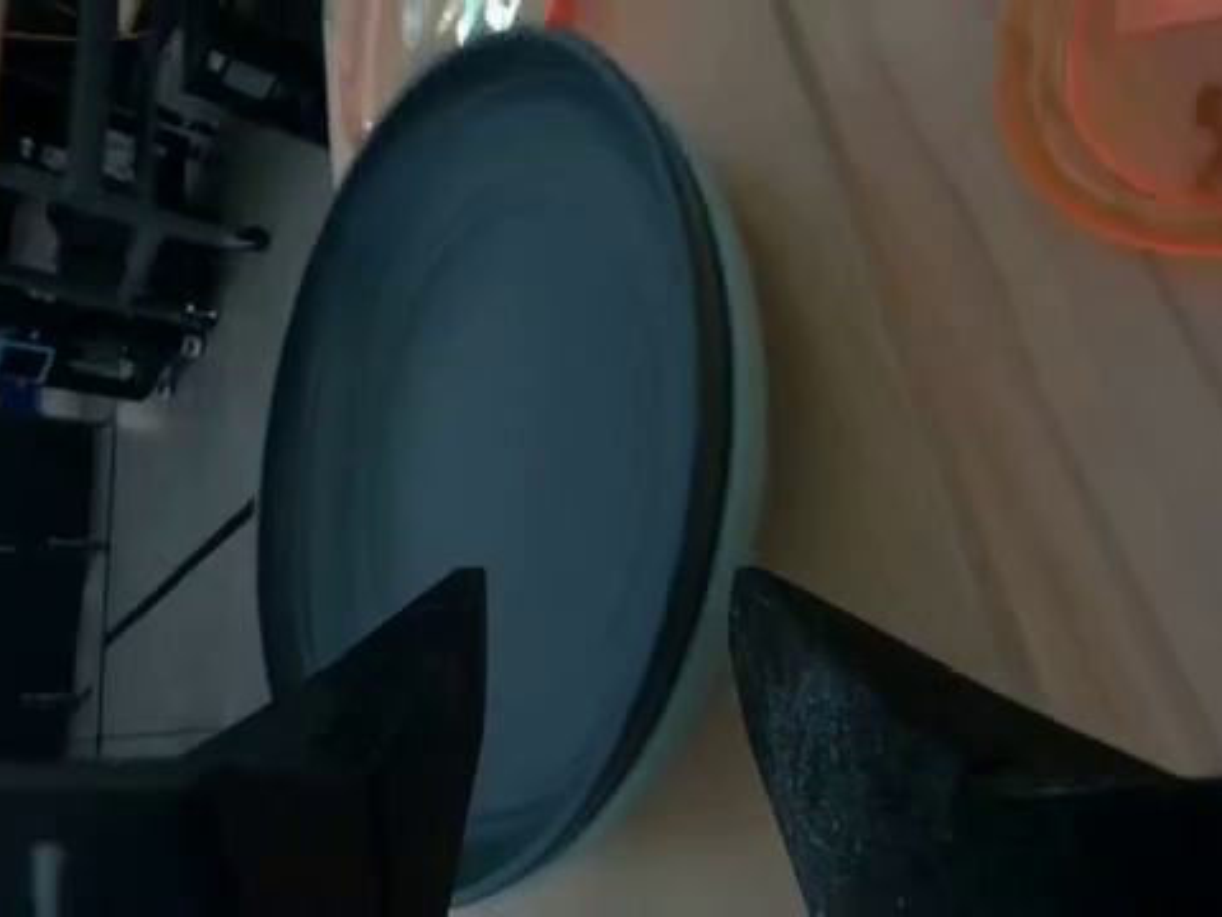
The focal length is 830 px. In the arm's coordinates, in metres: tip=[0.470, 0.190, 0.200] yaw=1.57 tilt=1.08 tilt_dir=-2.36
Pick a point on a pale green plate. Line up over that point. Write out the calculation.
Pale green plate: pixel (739, 487)
Going straight down, the gripper lands at: (1169, 677)
Offset right in the picture ≈ 0.004 m
Offset up in the picture ≈ 0.020 m
Picture right, in the arm's axes = (cos(yaw), sin(yaw)) = (cos(1.57), sin(1.57)) = (0.001, 1.000)
Picture up, in the arm's axes = (-sin(yaw), cos(yaw)) = (-1.000, 0.001)
Move = offset right × picture right + offset up × picture up = 0.004 × (0.001, 1.000) + 0.020 × (-1.000, 0.001) = (-0.020, 0.004) m
Target = tip + move = (0.470, 0.190) + (-0.020, 0.004) = (0.450, 0.194) m
Length of the move = √((-0.020)² + 0.004²) = 0.02040 m
Lined up to begin with (within 0.02 m)? 0.02040 ≥ 0.02, so no
